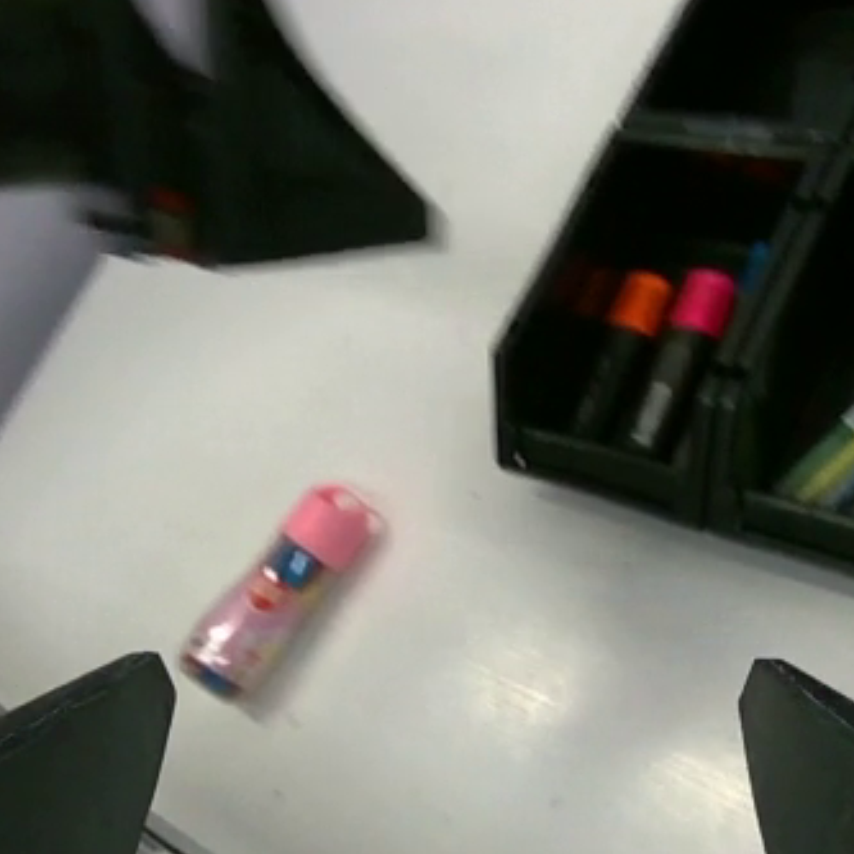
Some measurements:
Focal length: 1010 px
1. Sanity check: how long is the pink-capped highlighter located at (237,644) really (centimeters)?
13.1
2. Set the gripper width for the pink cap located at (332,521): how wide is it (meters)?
0.044
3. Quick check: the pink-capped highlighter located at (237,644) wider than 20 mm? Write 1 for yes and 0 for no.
1
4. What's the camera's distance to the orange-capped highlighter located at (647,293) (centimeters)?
53.9
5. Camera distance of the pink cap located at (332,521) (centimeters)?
55.5
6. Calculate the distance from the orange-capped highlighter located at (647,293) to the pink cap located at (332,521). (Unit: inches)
8.3
